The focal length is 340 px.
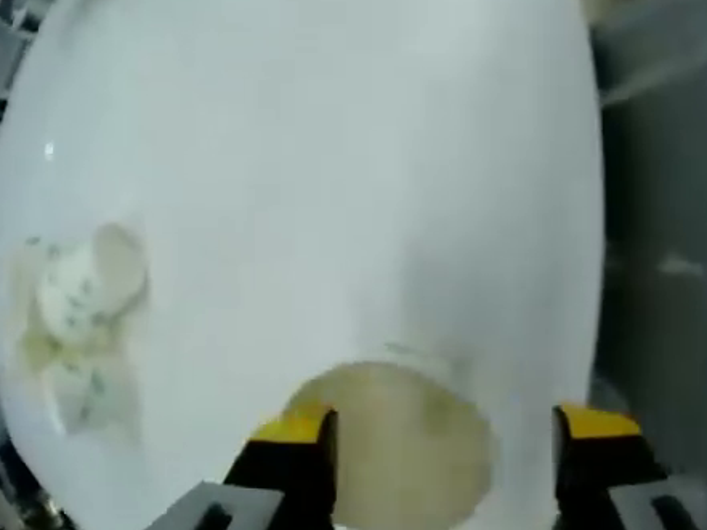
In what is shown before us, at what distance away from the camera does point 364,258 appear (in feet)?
0.590

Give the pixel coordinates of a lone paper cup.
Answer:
(398, 450)

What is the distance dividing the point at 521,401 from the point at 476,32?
0.715 feet

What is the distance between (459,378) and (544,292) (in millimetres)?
64

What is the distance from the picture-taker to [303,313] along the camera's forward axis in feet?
0.621

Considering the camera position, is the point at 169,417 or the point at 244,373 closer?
the point at 244,373

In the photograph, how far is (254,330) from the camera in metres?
0.198

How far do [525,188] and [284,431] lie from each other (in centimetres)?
15.6

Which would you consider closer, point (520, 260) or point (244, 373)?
point (520, 260)

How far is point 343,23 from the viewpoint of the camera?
183 millimetres

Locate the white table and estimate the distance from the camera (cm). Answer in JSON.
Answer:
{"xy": [318, 114], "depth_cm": 18.7}

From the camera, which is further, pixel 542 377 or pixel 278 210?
pixel 278 210

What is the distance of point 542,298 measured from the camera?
0.156 m

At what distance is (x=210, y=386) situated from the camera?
209mm

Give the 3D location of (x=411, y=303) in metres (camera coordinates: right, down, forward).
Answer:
(0.030, 0.020, 0.174)

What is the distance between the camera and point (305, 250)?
0.188 meters

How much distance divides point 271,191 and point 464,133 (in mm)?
113

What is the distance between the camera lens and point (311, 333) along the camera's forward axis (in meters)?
0.188

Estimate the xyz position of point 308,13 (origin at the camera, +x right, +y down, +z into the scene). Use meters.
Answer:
(-0.042, -0.172, 0.190)
